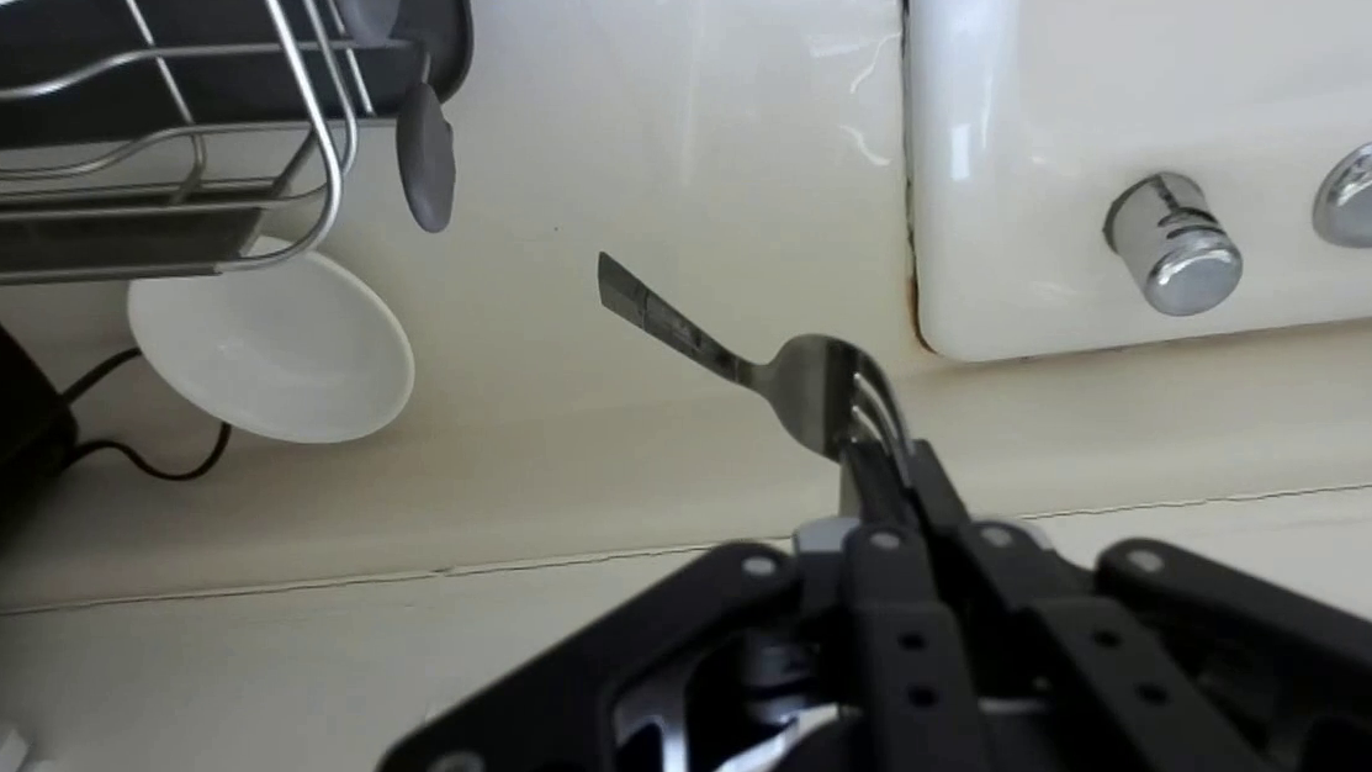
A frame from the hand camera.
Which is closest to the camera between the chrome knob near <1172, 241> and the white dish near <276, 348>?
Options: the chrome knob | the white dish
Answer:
the chrome knob
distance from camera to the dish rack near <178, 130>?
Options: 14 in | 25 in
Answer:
14 in
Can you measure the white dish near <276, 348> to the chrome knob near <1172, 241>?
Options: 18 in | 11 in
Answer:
18 in
